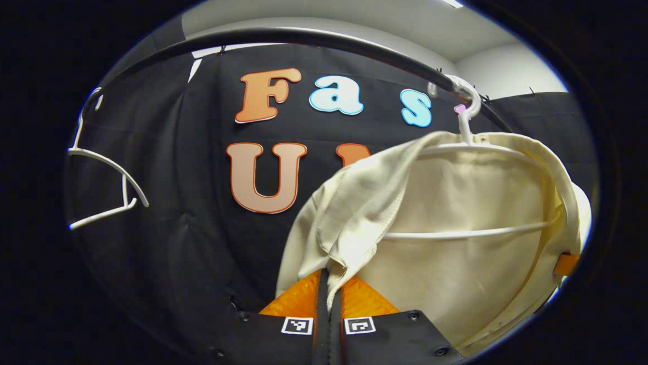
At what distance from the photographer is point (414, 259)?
0.14 metres

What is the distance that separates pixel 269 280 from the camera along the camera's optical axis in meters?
0.75

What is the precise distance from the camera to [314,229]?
163 mm

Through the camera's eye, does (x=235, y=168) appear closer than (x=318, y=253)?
No

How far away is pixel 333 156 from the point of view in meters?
0.70

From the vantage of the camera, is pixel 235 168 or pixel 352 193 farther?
pixel 235 168

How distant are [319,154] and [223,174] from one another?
17.61 inches

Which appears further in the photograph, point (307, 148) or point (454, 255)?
point (307, 148)

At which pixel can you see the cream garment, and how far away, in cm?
(462,241), 12.6 cm

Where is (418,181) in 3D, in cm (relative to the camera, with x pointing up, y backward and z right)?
(0.1, -14.7, 8.6)

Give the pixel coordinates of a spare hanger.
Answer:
[105, 180]

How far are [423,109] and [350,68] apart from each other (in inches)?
17.91

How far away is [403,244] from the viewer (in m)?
0.15

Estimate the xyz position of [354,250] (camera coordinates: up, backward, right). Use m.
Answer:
(-0.058, -0.122, 0.022)

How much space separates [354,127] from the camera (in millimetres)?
720

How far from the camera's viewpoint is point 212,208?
74.7 cm

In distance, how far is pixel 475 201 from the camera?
0.398 feet

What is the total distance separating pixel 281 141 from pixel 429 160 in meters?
0.64

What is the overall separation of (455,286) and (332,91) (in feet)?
2.83
